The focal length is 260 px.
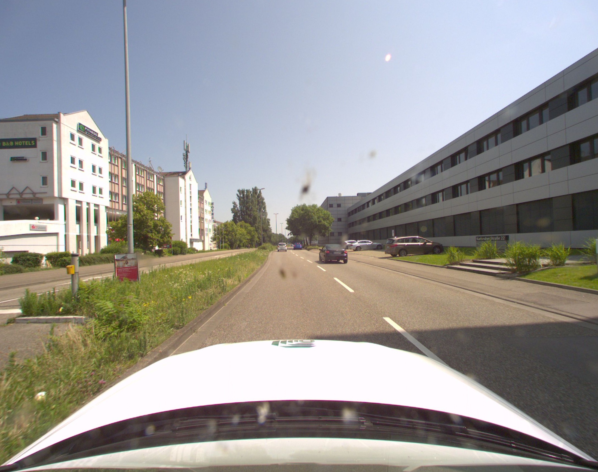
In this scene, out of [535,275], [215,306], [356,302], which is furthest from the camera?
[535,275]

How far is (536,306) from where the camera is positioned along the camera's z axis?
5991 mm

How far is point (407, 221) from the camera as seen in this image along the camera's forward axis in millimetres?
39968

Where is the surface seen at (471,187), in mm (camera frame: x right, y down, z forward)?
(16444, -4559, 25954)

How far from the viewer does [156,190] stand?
173 feet

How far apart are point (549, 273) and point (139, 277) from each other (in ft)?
41.9

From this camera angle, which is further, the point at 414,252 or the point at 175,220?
the point at 175,220

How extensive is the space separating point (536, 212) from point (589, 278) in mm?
15348

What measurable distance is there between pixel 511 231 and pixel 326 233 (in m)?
49.2

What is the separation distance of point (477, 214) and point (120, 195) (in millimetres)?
48433

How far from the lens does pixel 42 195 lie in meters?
29.5

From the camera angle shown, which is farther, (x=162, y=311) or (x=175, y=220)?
(x=175, y=220)

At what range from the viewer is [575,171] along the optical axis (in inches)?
652

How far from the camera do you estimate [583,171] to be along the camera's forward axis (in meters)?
16.1

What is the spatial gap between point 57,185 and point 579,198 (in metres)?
47.4

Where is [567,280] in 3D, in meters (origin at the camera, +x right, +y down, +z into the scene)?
(7.54, 1.26, 7.71)

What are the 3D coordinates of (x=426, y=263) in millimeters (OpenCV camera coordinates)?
(7069, 1544, 15002)

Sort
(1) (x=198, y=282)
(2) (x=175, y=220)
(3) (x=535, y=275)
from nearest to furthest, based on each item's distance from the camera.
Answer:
(1) (x=198, y=282) < (3) (x=535, y=275) < (2) (x=175, y=220)

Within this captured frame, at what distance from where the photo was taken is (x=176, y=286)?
6.07 m

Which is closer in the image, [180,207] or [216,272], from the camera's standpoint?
[216,272]

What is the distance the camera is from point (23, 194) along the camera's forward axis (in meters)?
29.4

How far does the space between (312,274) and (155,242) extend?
28907 millimetres

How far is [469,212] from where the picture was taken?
26274mm
